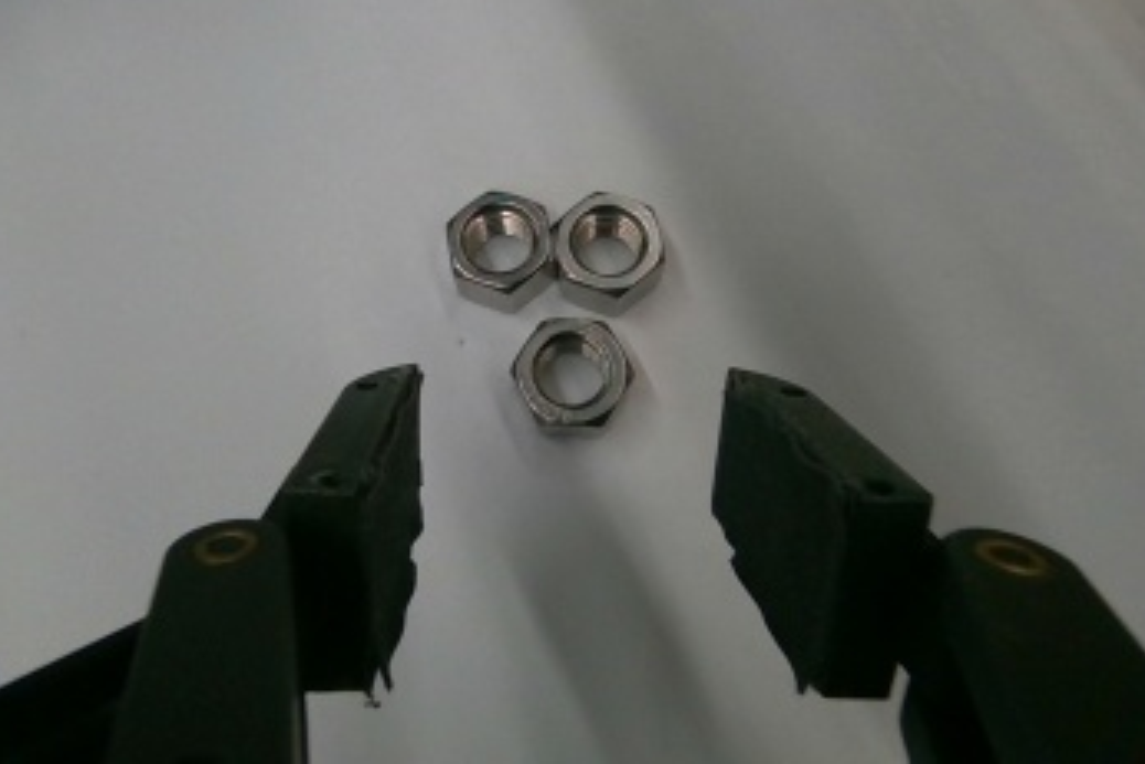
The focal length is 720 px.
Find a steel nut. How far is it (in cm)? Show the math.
Location: (564, 335)
Endpoints: (514, 375), (633, 375)
Apparent span = 633 − 514 = 119 px
Actual span ≈ 2.3 cm
Depth = focal length × actual span ÷ apparent span = 720 × 2.3 ÷ 119 = 13.9 cm
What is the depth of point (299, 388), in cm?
15.1
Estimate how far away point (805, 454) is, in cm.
7.7
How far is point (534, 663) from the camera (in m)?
0.132
